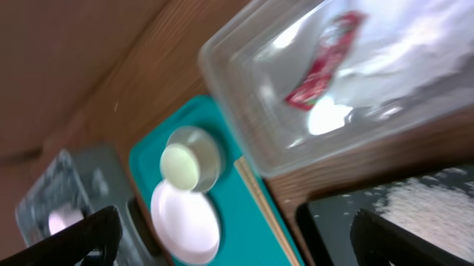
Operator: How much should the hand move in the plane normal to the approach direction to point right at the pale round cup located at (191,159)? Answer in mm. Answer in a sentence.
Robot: In the gripper's frame, pointing the fingers straight at the pale round cup located at (191,159) calls for a shift of 67 millimetres left and 117 millimetres down.
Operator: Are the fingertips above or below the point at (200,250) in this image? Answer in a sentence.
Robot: In the image, the fingertips are above the point at (200,250).
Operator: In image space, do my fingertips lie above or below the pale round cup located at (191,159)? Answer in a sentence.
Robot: In the image, the fingertips are below the pale round cup located at (191,159).
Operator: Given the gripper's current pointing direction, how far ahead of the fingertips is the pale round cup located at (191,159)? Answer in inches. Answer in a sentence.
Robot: Moving straight along its axis, the tool tip reaches the level of the pale round cup located at (191,159) after 9.4 inches.
